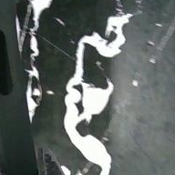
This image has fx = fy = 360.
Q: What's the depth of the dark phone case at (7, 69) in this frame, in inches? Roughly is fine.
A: 4 inches
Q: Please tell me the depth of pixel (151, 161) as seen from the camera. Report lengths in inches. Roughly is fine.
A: 8 inches
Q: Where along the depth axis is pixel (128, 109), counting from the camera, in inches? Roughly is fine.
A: 8 inches
